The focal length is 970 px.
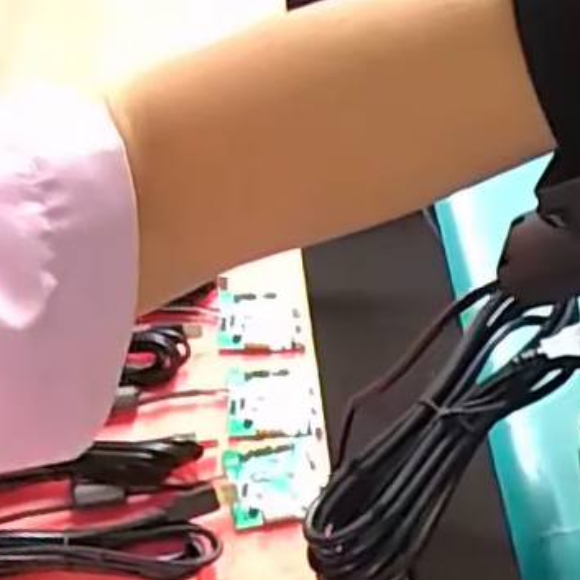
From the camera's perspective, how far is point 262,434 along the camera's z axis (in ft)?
2.018

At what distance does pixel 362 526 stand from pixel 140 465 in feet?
0.903

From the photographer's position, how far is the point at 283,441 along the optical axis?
0.609 m

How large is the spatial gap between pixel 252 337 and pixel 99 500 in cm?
16.1

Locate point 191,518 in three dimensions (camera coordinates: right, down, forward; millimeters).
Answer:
(-56, 131, 558)

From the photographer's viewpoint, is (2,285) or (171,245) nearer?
(2,285)

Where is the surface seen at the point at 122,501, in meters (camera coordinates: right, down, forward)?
(-0.099, 0.126, 0.580)

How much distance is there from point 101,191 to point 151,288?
51 mm

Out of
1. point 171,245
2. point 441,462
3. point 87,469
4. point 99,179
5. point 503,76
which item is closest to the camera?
point 503,76

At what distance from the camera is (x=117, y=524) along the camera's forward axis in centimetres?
56.2

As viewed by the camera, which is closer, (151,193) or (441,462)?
(151,193)

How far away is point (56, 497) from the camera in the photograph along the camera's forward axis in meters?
0.582

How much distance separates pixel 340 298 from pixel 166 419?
0.907 meters

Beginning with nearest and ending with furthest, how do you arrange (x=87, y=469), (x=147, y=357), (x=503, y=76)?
1. (x=503, y=76)
2. (x=87, y=469)
3. (x=147, y=357)

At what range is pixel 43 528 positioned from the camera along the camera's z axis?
571mm

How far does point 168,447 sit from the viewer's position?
1.883ft

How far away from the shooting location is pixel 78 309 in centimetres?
25.5

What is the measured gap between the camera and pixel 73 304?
255mm

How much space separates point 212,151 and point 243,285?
1.468 feet

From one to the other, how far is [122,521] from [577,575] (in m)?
0.283

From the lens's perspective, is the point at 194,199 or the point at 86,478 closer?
the point at 194,199

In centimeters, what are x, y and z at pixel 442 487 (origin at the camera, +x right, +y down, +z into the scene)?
(5.3, 6.9, 33.3)

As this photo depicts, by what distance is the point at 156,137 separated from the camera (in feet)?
0.888
